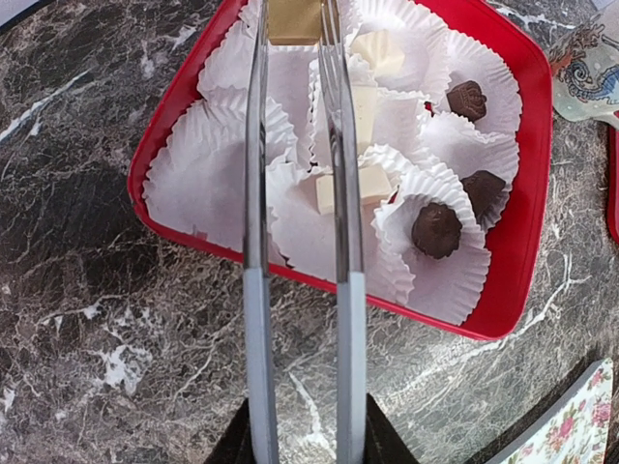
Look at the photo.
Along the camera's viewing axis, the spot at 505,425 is 20 centimetres out.
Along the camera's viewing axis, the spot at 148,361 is 15 centimetres out.
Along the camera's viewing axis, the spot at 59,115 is 15 centimetres out.
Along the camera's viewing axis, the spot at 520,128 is 17 centimetres out.
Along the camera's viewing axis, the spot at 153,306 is 16 centimetres out.
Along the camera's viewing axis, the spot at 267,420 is 6 centimetres out.
